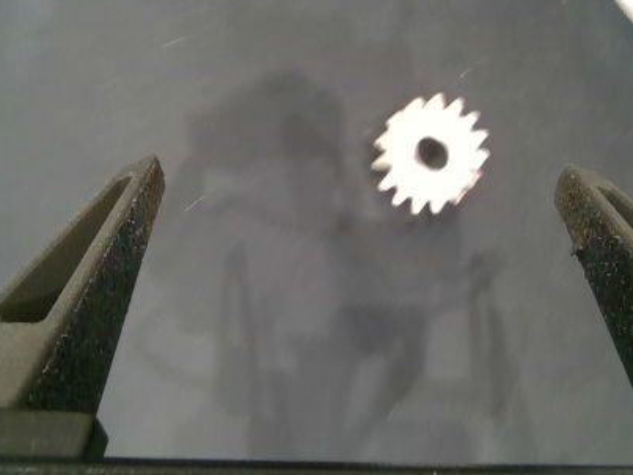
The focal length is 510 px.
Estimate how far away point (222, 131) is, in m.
0.207
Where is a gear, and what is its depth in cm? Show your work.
Location: (431, 142)
Opposite edges: (396, 188), (472, 111)
Size in the image = √((472 - 396)² + (188 - 111)²) = 108 px
True size ≈ 4.2 cm
Depth = focal length · true size / size in the image = 510 · 4.2 / 108 = 19.8 cm
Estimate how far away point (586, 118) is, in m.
0.225
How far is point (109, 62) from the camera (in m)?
0.197
